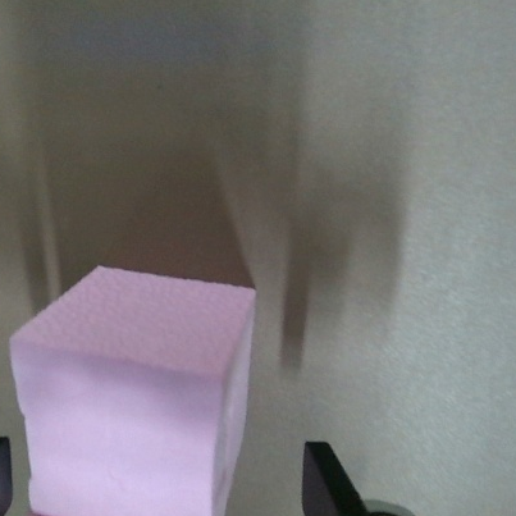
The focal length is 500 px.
Seen from the hand camera, aiming at the end pink block at (x=136, y=389) calls for a shift up.
